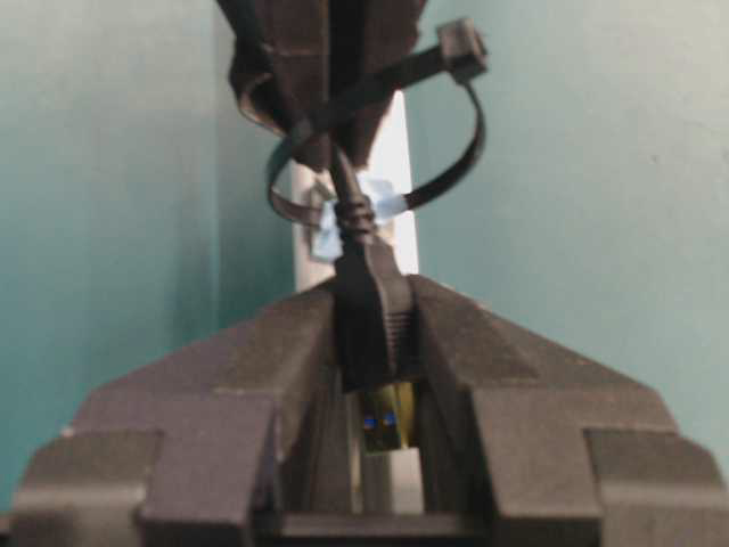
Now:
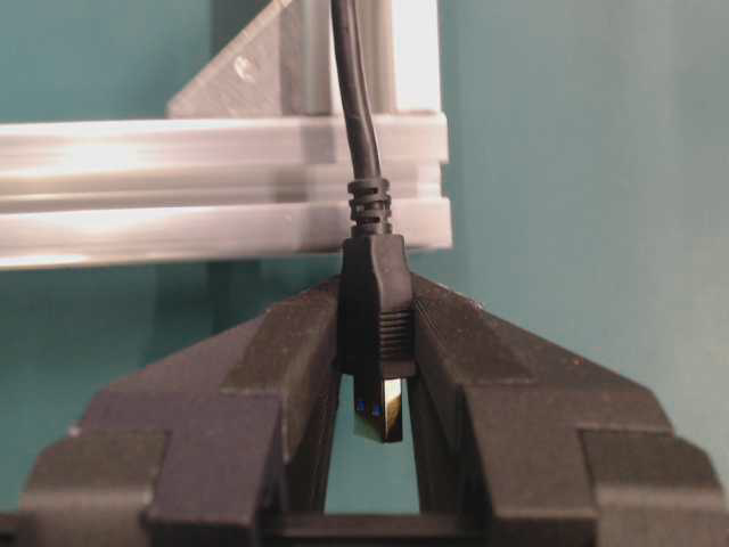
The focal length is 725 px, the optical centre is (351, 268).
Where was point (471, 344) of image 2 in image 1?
on the gripper
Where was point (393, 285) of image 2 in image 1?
moved
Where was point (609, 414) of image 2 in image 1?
on the gripper
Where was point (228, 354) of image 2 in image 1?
on the gripper
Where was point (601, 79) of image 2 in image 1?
out of view
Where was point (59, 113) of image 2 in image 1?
out of view
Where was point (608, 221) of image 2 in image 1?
out of view
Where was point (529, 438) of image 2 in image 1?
on the gripper
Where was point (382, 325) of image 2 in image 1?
moved
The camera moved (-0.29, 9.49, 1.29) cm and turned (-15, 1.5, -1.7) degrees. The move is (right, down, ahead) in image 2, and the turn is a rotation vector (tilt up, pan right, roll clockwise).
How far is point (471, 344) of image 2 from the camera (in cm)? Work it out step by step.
Same point in image 1: it moves with the camera, so can't triangulate
Depth ≈ 9.9 cm
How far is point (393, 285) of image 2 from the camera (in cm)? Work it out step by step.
Same point in image 1: it moved, so can't triangulate
Depth ≈ 13.5 cm
